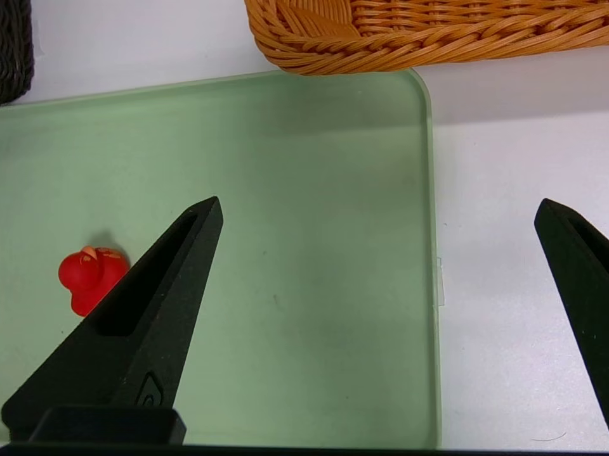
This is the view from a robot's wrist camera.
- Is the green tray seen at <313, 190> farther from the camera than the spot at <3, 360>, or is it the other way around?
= spot at <3, 360>
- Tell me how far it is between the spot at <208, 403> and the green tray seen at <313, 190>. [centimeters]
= 16.9
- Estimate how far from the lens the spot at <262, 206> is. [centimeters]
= 29.7
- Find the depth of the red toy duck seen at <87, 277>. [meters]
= 0.294
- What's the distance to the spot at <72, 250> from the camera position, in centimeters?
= 34.4
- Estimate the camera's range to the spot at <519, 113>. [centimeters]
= 25.1
